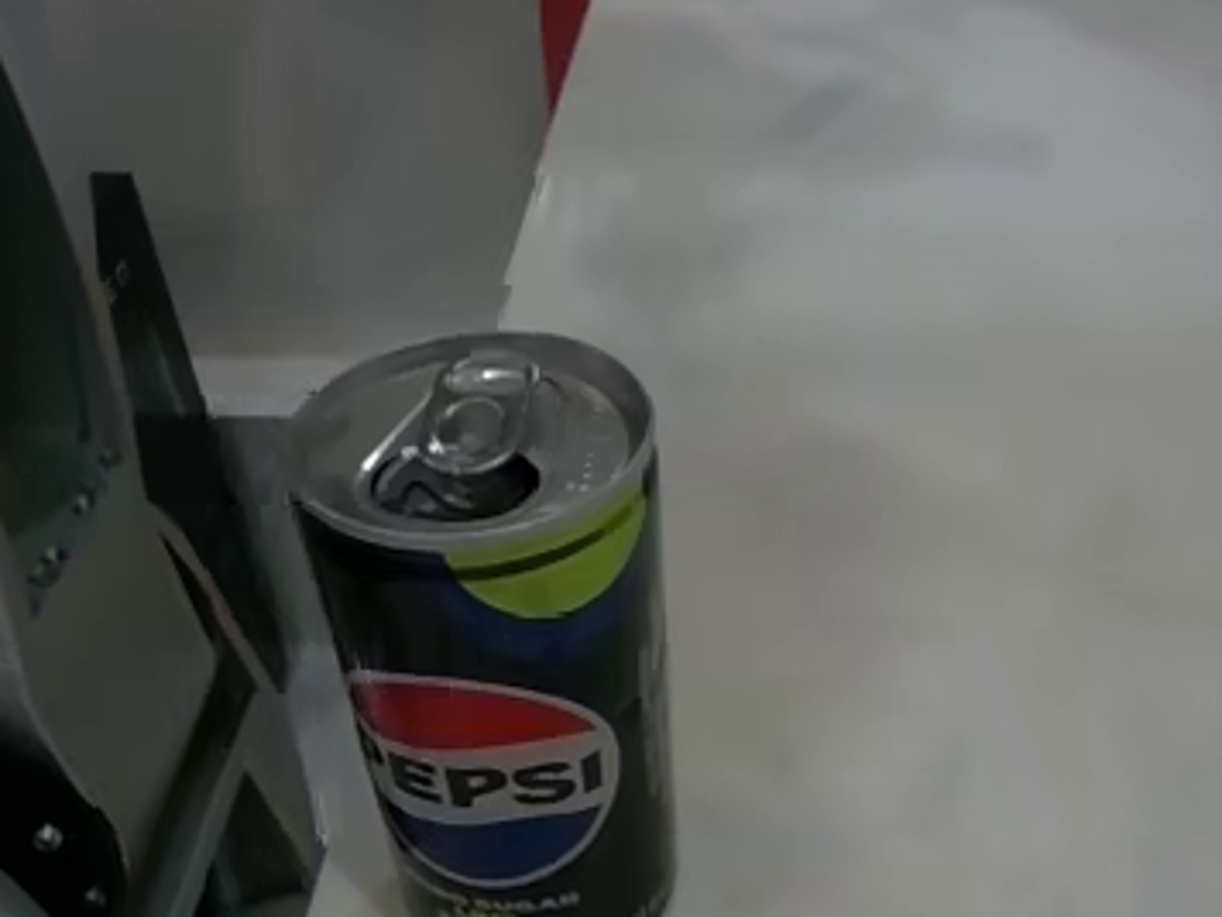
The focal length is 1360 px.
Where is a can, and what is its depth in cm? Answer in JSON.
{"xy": [485, 564], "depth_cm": 17.1}
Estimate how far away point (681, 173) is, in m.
0.479
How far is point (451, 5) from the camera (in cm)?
108.1
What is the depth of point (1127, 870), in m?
0.253
